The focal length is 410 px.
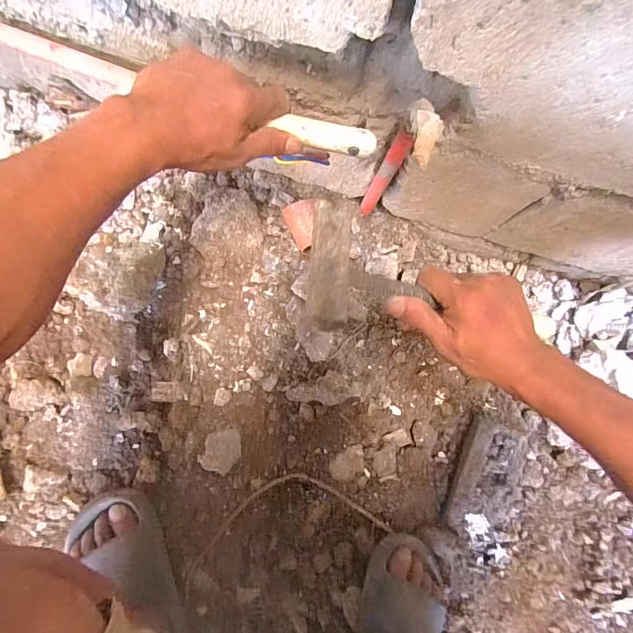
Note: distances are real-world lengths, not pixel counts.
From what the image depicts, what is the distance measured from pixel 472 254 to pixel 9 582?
71.6 centimetres

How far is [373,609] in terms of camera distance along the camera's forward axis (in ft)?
1.82

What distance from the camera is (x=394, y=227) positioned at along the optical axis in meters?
0.66

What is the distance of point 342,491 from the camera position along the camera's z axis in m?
0.64

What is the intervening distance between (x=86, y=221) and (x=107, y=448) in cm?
40.7

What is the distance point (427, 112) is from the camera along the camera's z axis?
362 millimetres

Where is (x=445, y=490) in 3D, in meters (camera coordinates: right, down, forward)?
(0.201, 0.271, 0.636)

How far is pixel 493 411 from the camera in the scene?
67.7 cm

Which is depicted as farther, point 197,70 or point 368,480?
point 368,480

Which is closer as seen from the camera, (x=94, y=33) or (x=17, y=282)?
(x=17, y=282)

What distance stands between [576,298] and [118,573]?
80.6 cm

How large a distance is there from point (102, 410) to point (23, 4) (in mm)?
471

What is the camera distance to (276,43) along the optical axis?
1.218 feet

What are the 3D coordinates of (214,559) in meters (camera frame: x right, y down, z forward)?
(-0.142, 0.340, 0.570)

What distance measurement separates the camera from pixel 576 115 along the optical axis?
369 mm

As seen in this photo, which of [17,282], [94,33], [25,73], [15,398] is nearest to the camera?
[17,282]

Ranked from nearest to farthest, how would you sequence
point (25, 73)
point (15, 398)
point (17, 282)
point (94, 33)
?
point (17, 282), point (94, 33), point (25, 73), point (15, 398)

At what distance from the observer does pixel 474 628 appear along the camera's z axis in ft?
1.95

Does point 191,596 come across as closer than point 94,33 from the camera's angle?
No

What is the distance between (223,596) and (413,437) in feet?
1.17

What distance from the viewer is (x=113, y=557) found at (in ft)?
1.68

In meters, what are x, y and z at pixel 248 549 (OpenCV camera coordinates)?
(-0.098, 0.338, 0.592)

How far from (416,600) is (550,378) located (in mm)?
408
